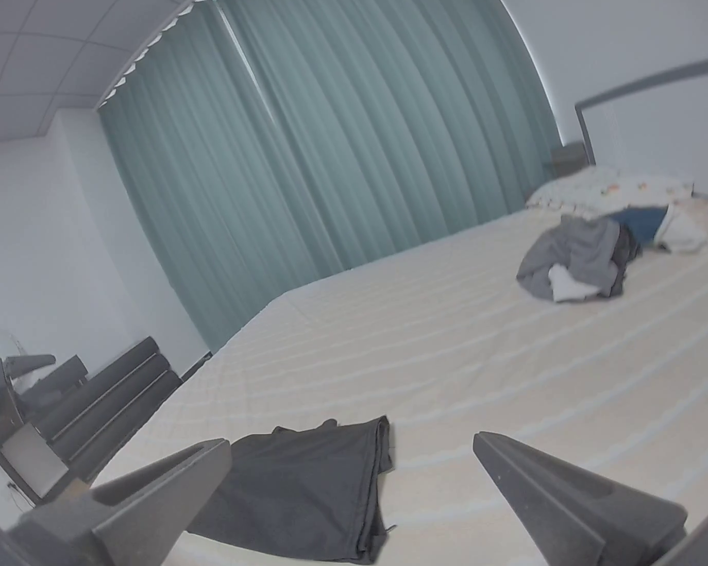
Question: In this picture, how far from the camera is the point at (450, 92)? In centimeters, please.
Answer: About 138.8cm.

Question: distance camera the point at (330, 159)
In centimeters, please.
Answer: About 166.2cm.

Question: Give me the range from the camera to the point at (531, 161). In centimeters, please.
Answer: About 146.4cm.

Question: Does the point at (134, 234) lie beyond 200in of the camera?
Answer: No.

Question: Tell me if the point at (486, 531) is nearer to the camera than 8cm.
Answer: No.

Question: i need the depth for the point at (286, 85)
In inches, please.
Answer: About 60.4in.

